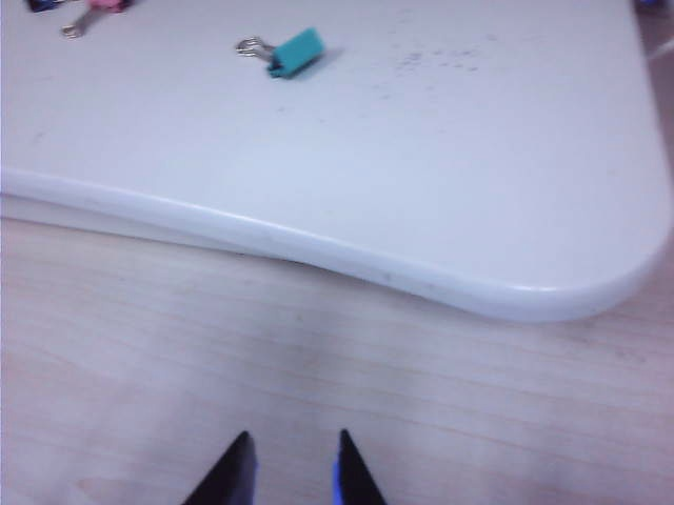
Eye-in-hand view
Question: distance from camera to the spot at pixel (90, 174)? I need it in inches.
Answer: 7.8 inches

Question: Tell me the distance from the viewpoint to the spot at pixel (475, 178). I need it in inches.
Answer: 6.8 inches

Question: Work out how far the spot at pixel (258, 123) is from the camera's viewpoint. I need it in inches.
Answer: 8.2 inches

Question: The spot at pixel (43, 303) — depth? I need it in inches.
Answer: 9.0 inches

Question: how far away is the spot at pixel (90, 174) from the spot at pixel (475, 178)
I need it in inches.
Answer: 6.1 inches

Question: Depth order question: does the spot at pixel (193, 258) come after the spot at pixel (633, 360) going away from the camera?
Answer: Yep

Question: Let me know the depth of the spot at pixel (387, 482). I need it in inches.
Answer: 6.4 inches

